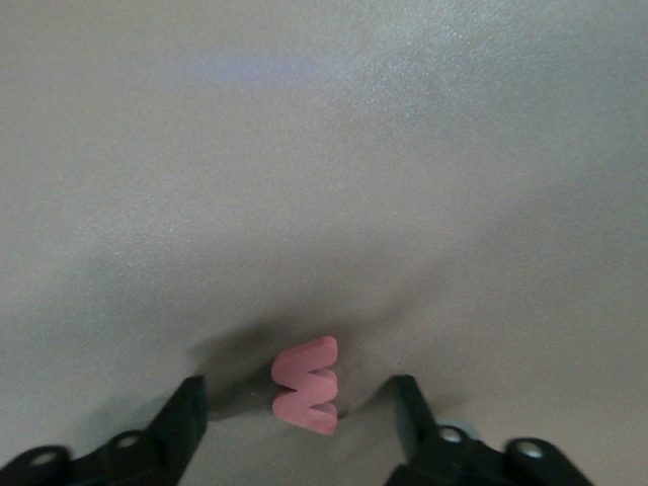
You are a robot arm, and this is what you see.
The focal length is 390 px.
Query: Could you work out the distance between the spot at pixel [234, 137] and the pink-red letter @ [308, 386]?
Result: Roughly 9.3 centimetres.
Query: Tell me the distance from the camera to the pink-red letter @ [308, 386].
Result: Roughly 14.2 centimetres.
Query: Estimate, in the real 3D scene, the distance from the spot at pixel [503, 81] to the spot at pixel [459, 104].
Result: Roughly 1.7 centimetres.
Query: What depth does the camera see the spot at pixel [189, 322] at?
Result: Roughly 14.8 centimetres.
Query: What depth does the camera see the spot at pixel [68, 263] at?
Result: Roughly 14.5 centimetres.
